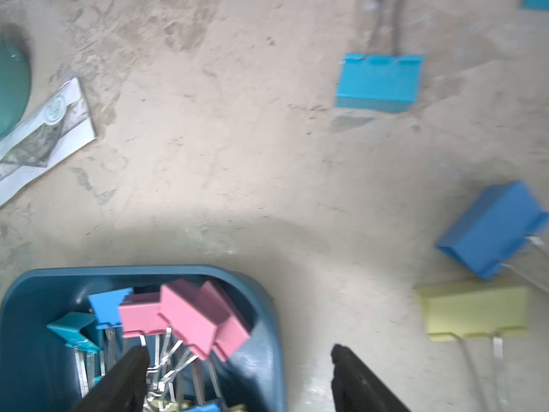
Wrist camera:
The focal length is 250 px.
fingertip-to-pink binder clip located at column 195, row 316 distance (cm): 9
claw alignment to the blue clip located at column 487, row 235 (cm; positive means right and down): [15, -1]
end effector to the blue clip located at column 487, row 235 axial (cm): 7
